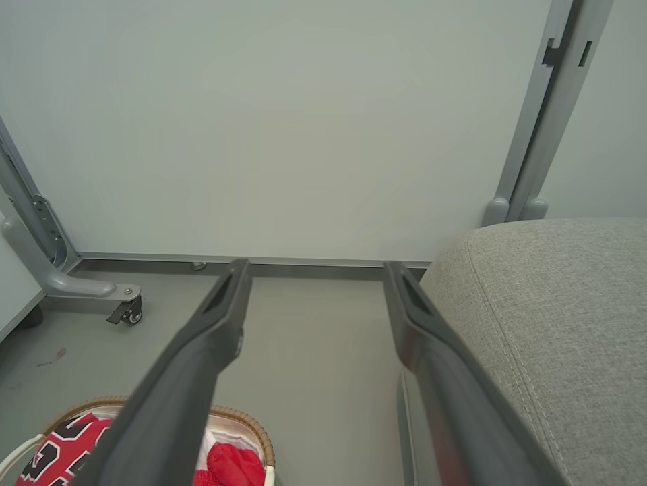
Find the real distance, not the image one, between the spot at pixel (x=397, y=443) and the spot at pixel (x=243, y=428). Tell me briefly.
~25.1 cm
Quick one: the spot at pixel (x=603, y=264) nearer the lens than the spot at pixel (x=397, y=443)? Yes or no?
yes
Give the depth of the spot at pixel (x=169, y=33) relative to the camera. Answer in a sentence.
The depth is 49.0 cm.
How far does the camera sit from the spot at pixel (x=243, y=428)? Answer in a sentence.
It's about 38.8 cm away.
